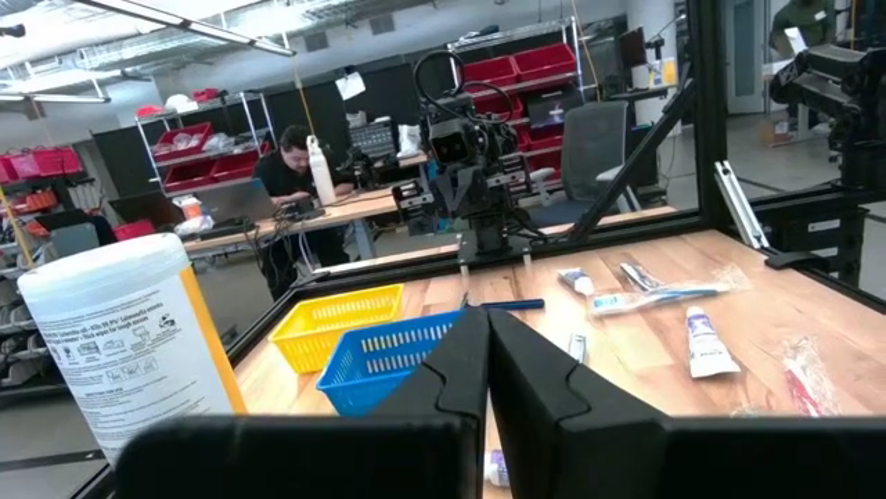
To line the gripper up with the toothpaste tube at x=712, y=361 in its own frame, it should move 219 mm to the right and 163 mm down.
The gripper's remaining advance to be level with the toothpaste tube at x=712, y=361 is 234 mm.
